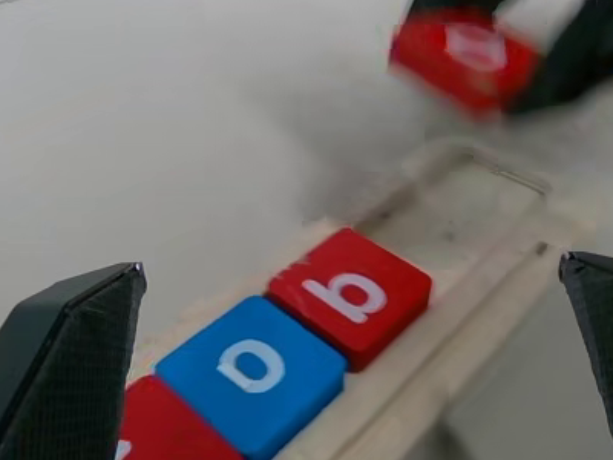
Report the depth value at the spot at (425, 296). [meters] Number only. 0.146
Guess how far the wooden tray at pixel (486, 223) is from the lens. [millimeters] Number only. 177
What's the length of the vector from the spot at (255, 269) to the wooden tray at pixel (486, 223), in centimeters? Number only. 6.9
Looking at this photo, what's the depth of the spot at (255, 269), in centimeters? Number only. 16.1
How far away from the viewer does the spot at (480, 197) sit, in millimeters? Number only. 187
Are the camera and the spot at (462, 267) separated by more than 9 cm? Yes
